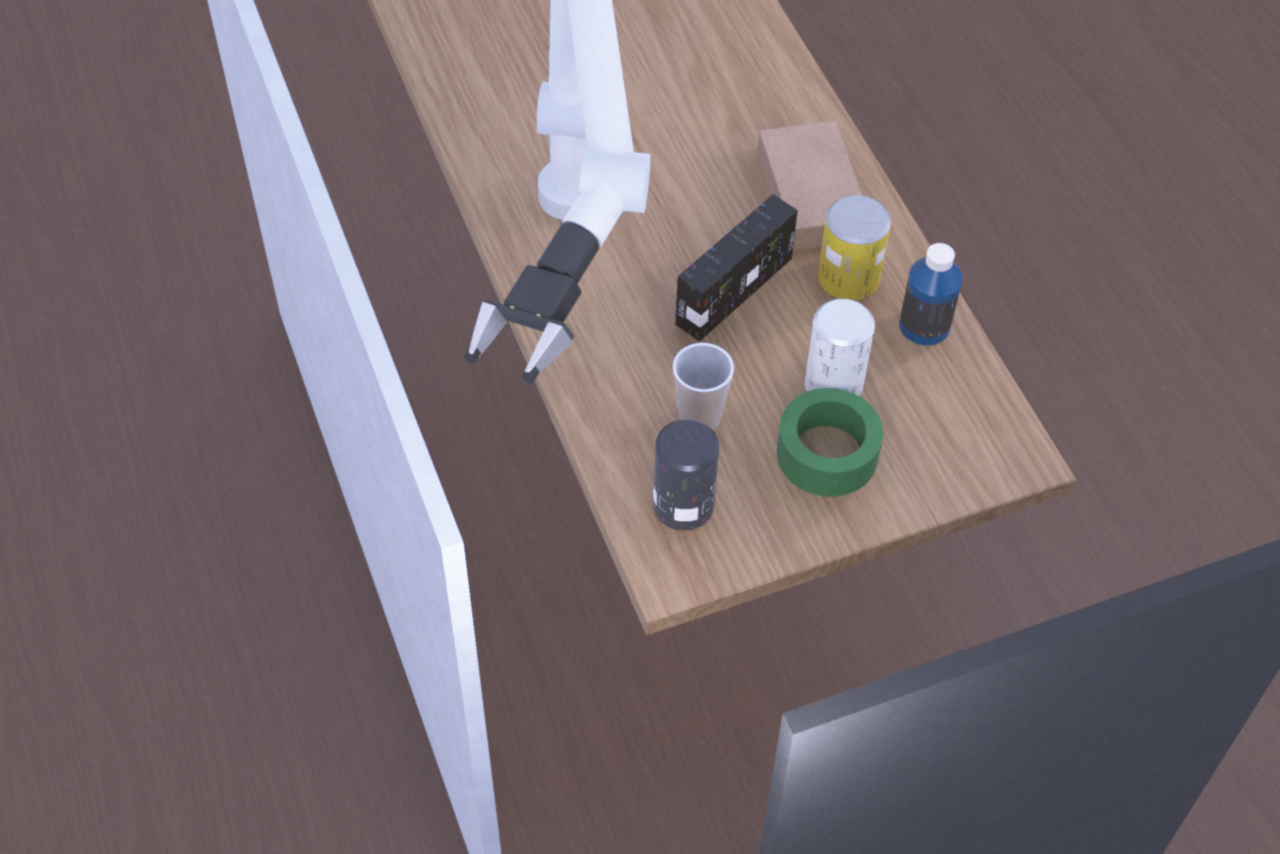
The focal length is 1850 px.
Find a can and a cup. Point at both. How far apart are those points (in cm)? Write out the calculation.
Can: at (853, 247), depth ≈ 208.9 cm
Cup: at (702, 382), depth ≈ 205.4 cm
Offset in the image plane ≈ 23.1 cm
Depth offset = 208.9 − 205.4 = 3.5 cm
Distance = √(offset in the image plane² + depth offset²) = √(23.1² + 3.5²) = 23.4 cm
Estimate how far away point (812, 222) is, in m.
2.19
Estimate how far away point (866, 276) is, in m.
2.13
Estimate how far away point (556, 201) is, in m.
2.21
